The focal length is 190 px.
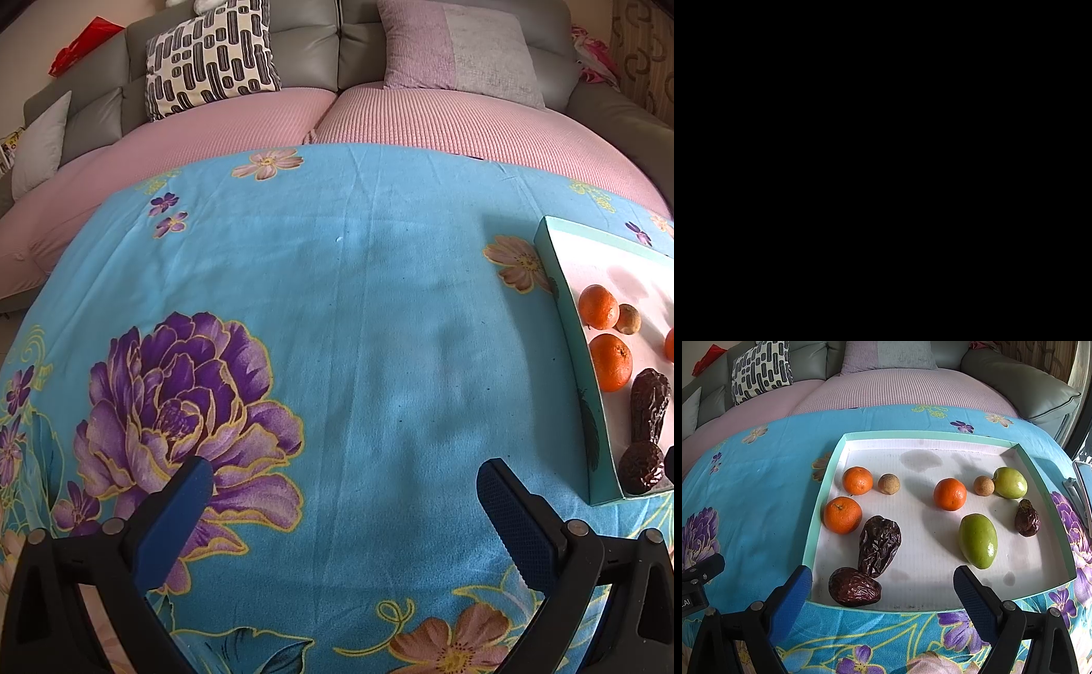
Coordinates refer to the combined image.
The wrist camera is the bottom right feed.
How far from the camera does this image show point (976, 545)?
14.6 centimetres

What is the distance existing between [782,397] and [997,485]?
2.580ft

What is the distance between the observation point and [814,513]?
175 mm

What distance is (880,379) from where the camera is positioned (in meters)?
0.498

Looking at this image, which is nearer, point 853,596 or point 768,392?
point 853,596

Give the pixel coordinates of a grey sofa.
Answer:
[1018,378]

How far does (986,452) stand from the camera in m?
0.263

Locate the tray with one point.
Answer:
[942,608]

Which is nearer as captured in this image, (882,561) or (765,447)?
(882,561)

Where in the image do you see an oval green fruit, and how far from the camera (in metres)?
(978, 540), 0.145 metres

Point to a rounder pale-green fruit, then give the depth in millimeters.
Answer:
(1010, 482), 185 millimeters

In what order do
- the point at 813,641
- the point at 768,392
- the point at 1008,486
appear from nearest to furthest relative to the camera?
the point at 813,641, the point at 1008,486, the point at 768,392

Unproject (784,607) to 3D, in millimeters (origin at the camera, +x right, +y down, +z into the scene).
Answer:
(-46, 44, 65)

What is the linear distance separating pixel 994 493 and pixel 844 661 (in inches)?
10.00

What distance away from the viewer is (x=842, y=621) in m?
0.140

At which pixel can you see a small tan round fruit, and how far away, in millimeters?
[889,484], 201 millimeters

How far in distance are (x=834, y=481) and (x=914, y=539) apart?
11.9 centimetres

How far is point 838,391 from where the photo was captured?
1.541ft

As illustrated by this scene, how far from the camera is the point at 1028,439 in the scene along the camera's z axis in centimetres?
30.2

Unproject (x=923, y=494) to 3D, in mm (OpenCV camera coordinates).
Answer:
(44, -16, 217)

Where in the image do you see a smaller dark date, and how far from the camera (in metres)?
(1026,518), 0.160 metres

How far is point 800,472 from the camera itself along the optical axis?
0.261 meters

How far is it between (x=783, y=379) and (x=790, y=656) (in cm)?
100.1
